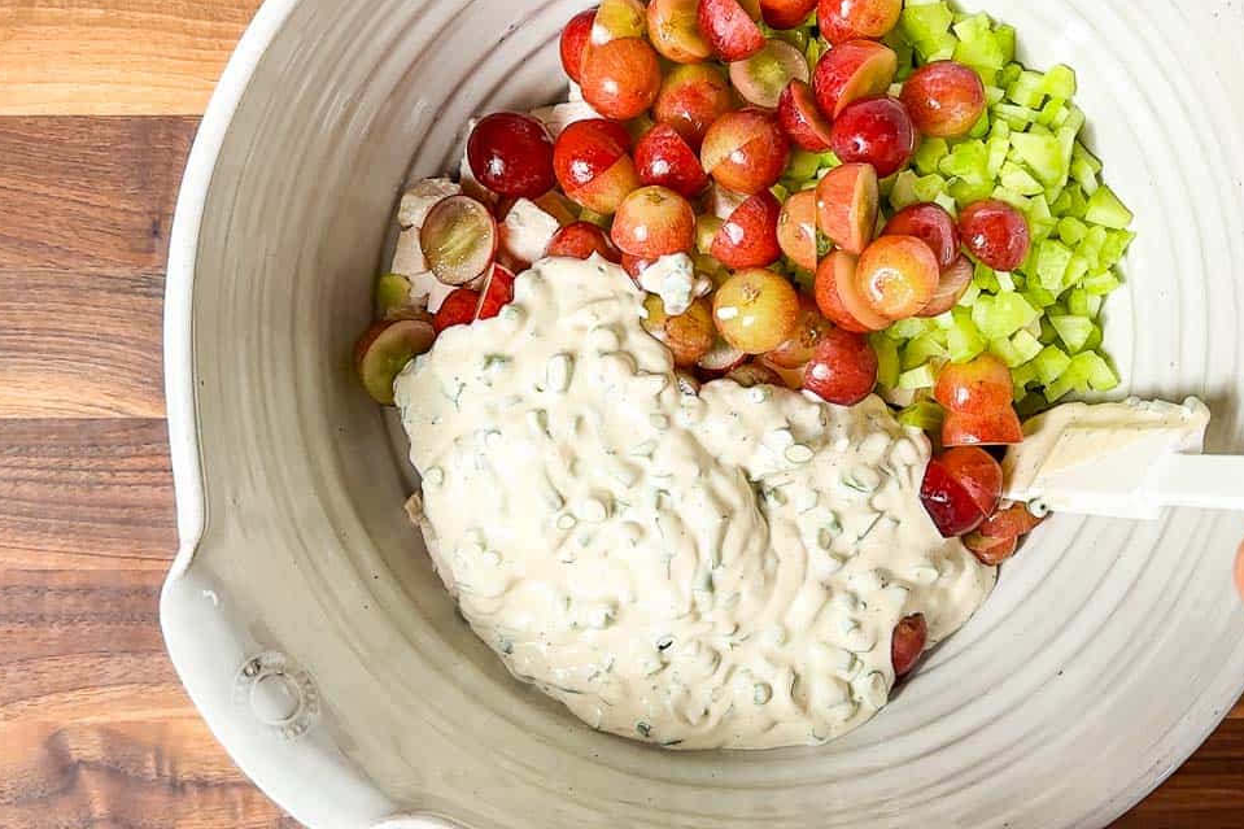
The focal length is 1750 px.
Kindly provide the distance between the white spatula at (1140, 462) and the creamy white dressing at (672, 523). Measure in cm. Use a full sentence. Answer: The real-world distance between the white spatula at (1140, 462) and the creamy white dressing at (672, 523) is approximately 12.2 cm.
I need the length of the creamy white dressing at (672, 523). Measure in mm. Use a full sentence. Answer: Tip to tip, the creamy white dressing at (672, 523) measures about 161 mm.
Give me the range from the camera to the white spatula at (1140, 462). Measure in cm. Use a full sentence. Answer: The distance from the camera to the white spatula at (1140, 462) is 44.6 cm.
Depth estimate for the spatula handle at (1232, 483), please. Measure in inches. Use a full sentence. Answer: Seen from the camera, the spatula handle at (1232, 483) lies at a depth of 16.0 in.
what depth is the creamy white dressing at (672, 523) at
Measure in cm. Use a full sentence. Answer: The creamy white dressing at (672, 523) lies at roughly 46.1 cm from the camera.
